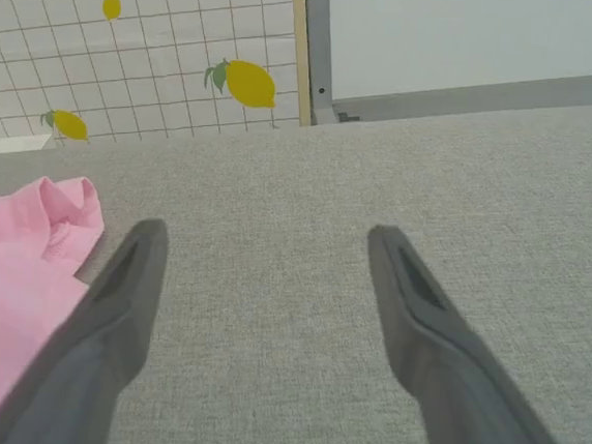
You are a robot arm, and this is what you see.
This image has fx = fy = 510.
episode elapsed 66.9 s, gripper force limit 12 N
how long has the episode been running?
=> 66.9 s
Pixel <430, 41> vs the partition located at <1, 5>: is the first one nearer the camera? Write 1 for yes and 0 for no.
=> 0
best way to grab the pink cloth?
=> Pinch a raised fold
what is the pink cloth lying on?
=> The pink cloth is on the grey fabric-like surface.
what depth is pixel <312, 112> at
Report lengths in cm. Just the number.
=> 95.0
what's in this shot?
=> A gripper's two blurry fingers over a grey fabric-like surface with a pink cloth at the left, and a white grid panel with yellow lemons plus a plain white panel behind.
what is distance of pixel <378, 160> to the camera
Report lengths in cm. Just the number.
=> 33.1
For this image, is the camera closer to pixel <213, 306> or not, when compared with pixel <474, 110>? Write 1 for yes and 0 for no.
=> 1
